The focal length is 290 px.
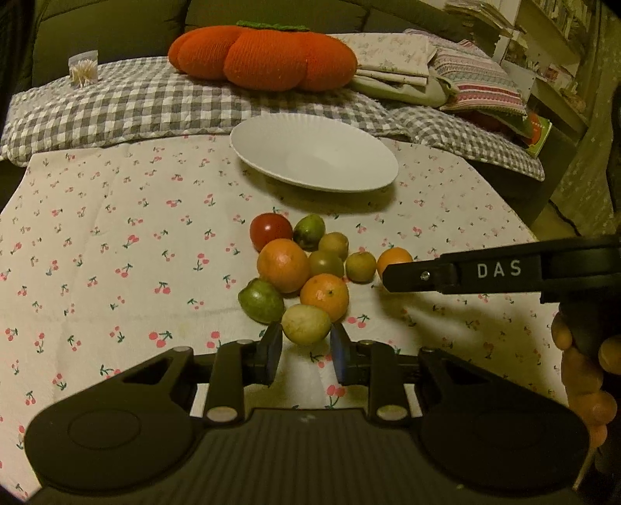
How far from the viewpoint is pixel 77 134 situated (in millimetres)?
303

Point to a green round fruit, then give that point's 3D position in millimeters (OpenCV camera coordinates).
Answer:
(261,300), at (-31, 27, 193)

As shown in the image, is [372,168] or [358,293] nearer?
[358,293]

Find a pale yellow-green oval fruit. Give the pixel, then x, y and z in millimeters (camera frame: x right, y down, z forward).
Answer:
(306,324), at (0, 34, 150)

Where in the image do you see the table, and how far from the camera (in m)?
(97, 218), 0.243 m

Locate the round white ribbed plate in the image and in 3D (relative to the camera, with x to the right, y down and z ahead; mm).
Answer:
[272, 136], at (-48, -172, 372)

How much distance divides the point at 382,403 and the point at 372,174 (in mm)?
321

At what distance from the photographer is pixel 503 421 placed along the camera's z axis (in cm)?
4.9

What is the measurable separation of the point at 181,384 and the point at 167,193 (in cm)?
26.4

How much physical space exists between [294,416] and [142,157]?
0.388 meters

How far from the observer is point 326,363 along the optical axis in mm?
193

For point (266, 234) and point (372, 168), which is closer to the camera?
point (266, 234)

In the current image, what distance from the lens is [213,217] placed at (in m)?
0.268

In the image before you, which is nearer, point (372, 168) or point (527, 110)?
point (372, 168)

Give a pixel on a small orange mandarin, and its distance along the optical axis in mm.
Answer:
(325, 297), 200 mm

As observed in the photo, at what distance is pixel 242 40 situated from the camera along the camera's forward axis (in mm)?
344

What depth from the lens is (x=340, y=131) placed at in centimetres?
40.2

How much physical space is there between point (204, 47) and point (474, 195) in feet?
1.629

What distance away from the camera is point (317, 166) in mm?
372

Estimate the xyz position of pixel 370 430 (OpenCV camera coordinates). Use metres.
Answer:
(0.014, 0.037, 0.055)

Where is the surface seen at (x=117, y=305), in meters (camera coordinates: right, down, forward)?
(-0.148, 0.034, 0.189)

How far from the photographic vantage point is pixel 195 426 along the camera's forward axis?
0.054 meters
